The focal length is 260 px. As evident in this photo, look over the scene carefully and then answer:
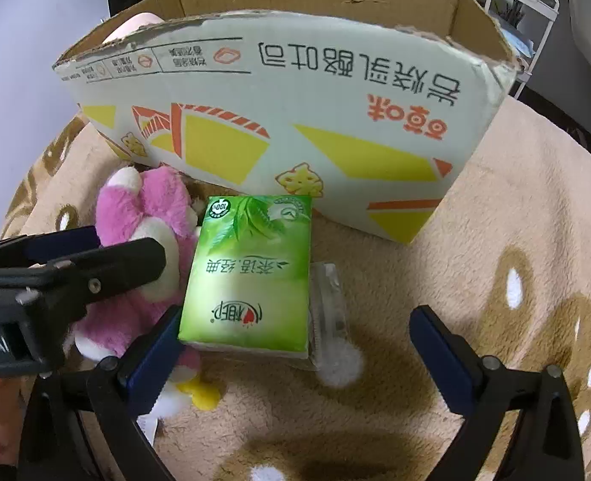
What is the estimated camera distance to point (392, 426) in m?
0.108

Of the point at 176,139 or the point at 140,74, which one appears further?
the point at 176,139

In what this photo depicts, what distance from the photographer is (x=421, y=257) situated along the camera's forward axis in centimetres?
14.0

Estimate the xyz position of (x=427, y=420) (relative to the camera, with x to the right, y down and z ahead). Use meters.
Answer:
(0.072, 0.100, 0.106)

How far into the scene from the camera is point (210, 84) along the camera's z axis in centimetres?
8.0

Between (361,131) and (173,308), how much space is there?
10.0cm

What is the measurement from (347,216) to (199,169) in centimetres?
9.2

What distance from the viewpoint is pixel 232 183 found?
15.0cm

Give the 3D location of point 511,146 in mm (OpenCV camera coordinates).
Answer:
(193, -82, 165)

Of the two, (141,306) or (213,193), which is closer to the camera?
(141,306)

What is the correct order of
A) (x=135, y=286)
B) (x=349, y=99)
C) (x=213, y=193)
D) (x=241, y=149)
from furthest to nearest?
1. (x=213, y=193)
2. (x=241, y=149)
3. (x=135, y=286)
4. (x=349, y=99)

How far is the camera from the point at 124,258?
85mm

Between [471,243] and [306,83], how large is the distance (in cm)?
13.9

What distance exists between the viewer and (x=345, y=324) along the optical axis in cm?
13.2

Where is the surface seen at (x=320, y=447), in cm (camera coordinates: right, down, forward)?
(1.3, 11.2, 10.9)

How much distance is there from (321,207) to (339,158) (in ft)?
0.140

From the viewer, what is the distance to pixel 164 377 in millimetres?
79

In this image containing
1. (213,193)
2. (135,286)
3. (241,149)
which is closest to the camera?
(135,286)

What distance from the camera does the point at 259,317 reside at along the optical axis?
0.310 ft

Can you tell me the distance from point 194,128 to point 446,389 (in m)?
0.151

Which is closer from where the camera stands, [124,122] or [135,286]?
[135,286]

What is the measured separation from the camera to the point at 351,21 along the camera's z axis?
44mm

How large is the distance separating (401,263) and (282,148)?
9.0 cm
